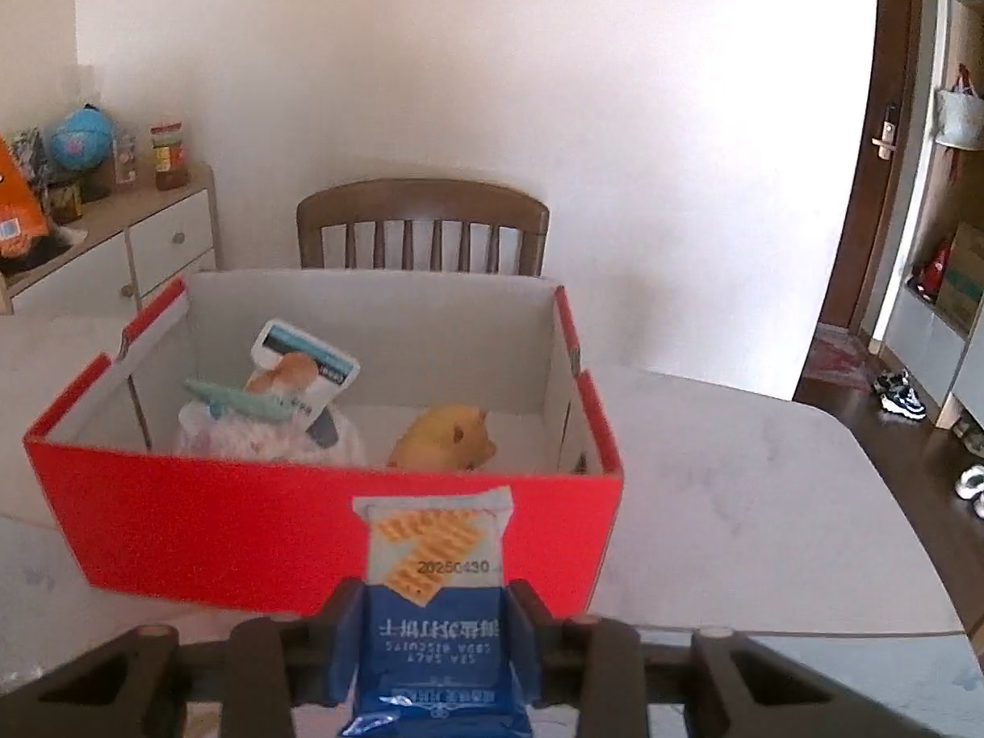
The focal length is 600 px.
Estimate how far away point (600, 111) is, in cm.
92.6
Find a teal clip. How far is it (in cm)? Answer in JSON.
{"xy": [246, 404], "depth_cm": 33.0}
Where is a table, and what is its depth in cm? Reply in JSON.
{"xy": [775, 483], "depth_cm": 40.3}
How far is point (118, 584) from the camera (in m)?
0.30
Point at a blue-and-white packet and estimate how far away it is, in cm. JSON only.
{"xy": [307, 366], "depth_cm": 38.4}
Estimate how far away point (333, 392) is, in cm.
37.9
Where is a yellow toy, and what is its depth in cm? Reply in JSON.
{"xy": [444, 440], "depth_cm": 35.6}
